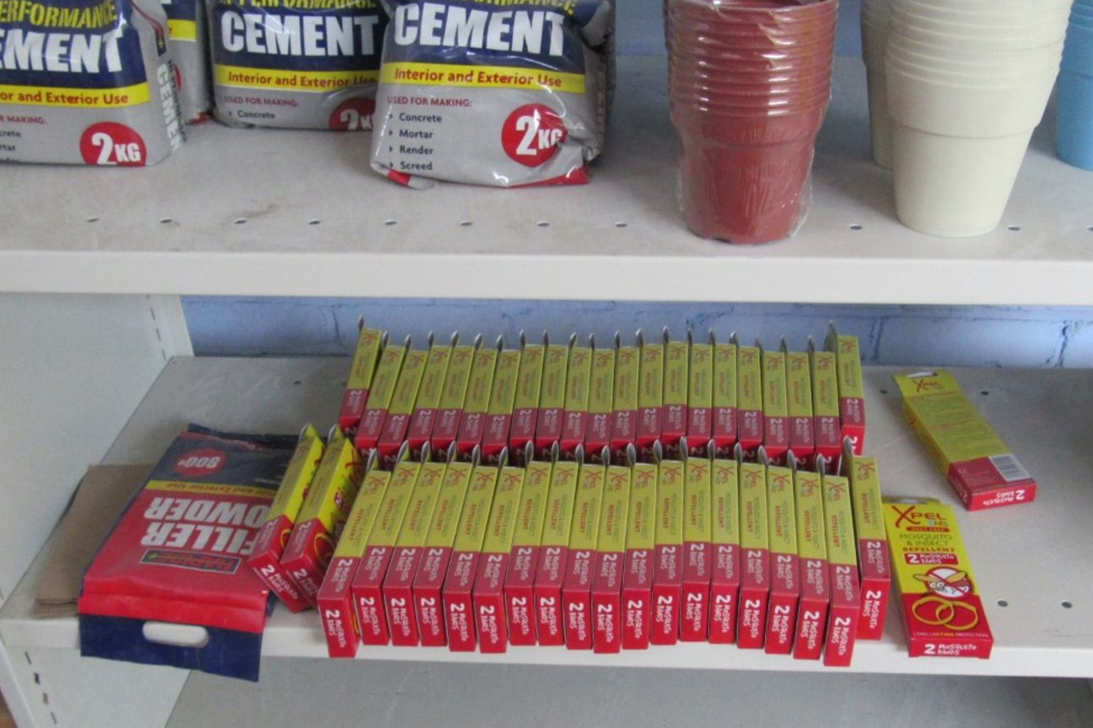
nearer the camera, the bag of cement at pixel x=41, y=15 or the shelf board at pixel x=1017, y=561 ... The bag of cement.
the yellow and red repellent box at pixel x=840, y=571 distance from lens ... 103.8 centimeters.
